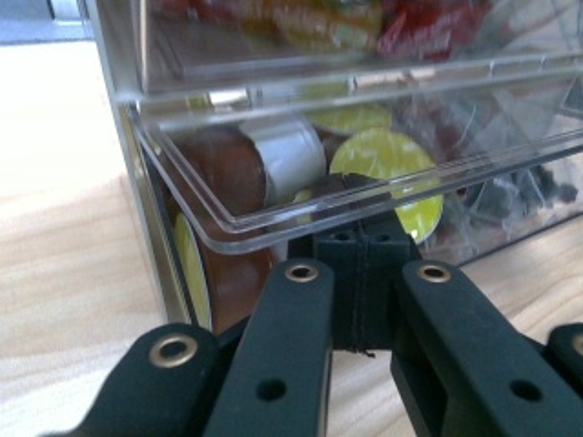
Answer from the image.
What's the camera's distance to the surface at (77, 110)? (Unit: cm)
30.3
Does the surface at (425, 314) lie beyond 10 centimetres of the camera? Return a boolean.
false
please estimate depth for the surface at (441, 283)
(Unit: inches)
2.9
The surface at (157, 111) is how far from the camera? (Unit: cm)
14.0
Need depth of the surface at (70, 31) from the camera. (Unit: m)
1.434
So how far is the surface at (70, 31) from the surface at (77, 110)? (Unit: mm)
1410
